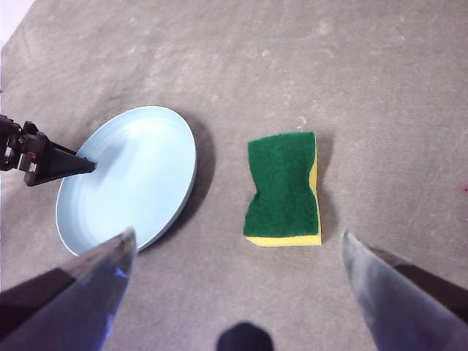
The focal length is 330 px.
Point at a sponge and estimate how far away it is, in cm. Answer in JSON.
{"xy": [283, 215], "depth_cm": 28.4}
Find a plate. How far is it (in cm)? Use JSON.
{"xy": [139, 186], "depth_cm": 40.3}
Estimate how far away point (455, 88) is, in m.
0.299
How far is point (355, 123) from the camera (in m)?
0.325
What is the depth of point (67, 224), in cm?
41.5
